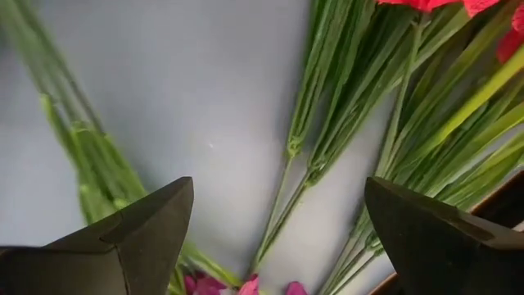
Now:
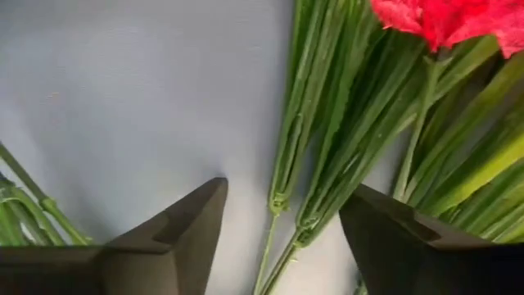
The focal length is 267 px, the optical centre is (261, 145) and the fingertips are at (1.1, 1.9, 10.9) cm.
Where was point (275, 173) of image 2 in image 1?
[293, 120]
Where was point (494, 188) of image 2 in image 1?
[466, 132]
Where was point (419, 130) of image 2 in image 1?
[406, 87]
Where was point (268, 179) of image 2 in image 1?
[287, 126]
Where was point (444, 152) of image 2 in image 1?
[430, 105]
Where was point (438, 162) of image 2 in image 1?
[425, 114]
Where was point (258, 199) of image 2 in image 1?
[276, 144]
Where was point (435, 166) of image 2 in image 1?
[423, 117]
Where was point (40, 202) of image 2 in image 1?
[102, 137]
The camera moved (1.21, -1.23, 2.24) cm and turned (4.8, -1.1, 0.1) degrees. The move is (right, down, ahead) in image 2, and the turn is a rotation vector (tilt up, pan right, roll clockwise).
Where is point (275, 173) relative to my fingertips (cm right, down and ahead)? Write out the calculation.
Match in image 1: (293, 120)
Lens distortion: small
Without the rotation = (293, 120) rotated by (-4.8, 1.1, -0.1) degrees = (298, 142)
Disparity in y = 142 - 173 = -31 px
Pixels from centre = 142 - 145 = -3 px
Depth = (focal length · move down - pixels from centre · move ahead) / disparity = (267 · (-1.23) - (-3) · 2.24) / (-31) = (-328.41 - (-6.72)) / (-31) = -321.69 / (-31) = 10.4 cm
Right of the camera = (x - centre x) · depth / focal length = (275 - 261) · 10.4 / 267 = 0.5 cm
Down from the camera = (y - centre y) · depth / focal length = (173 - 145) · 10.4 / 267 = 1.1 cm
Offset = (right, down, depth) - fingertips = (0.5, 1.1, 10.4) - (1.1, 1.9, 10.9) = (-0.6, -0.8, -0.5) cm
Between the fingers? yes
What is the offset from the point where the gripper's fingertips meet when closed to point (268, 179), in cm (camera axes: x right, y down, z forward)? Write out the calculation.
Match in image 1: (287, 126)
Lens distortion: small
Without the rotation = (287, 126) rotated by (-4.8, 1.1, -0.1) degrees = (292, 148)
Disparity in y = 148 - 179 = -31 px
Pixels from centre = 148 - 145 = 3 px
Depth = (focal length · move down - pixels from centre · move ahead) / disparity = (267 · (-1.23) - 3 · 2.24) / (-31) = (-328.41 - 6.72) / (-31) = -335.13 / (-31) = 10.8 cm
Right of the camera = (x - centre x) · depth / focal length = (268 - 261) · 10.8 / 267 = 0.3 cm
Down from the camera = (y - centre y) · depth / focal length = (179 - 145) · 10.8 / 267 = 1.4 cm
Offset = (right, down, depth) - fingertips = (0.3, 1.4, 10.8) - (1.1, 1.9, 10.9) = (-0.8, -0.5, -0.1) cm
Between the fingers? yes
